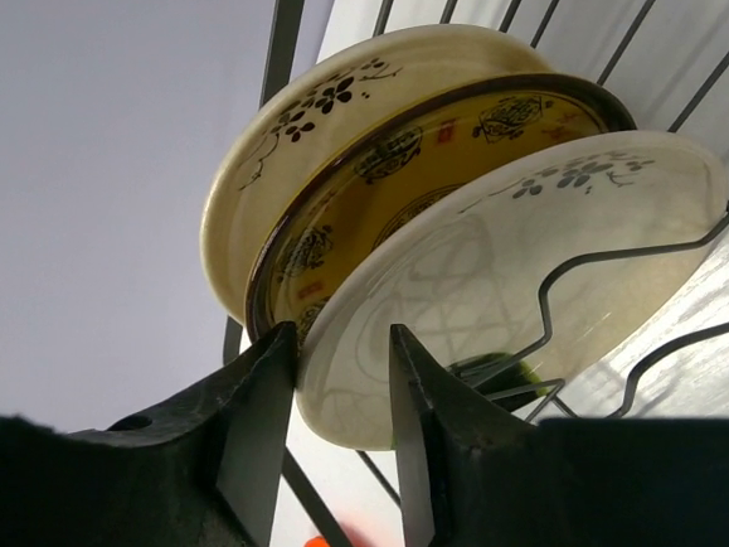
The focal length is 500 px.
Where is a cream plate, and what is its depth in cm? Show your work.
Location: (373, 80)
Edges: (202, 254), (479, 28)
Apparent size = sqrt((479 - 202)^2 + (254 - 28)^2) = 357 px
True size: about 11.4 cm
Distance = focal length * true size / apparent size = 500 * 11.4 / 357 = 16.0 cm
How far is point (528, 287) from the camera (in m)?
0.165
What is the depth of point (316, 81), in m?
0.144
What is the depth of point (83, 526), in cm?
4.4
